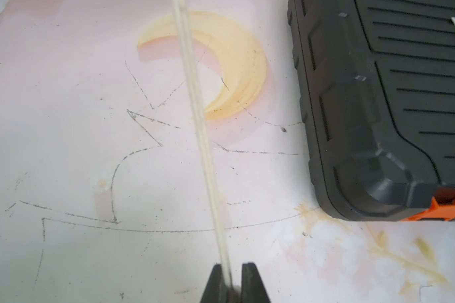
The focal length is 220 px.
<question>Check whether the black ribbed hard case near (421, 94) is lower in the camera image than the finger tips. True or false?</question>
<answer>False.</answer>
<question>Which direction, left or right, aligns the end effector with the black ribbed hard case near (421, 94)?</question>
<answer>Should be right.</answer>
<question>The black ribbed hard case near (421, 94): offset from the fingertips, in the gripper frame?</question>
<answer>Shift 145mm right, 46mm up and 111mm forward.</answer>
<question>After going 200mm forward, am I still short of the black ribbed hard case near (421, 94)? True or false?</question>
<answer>False</answer>
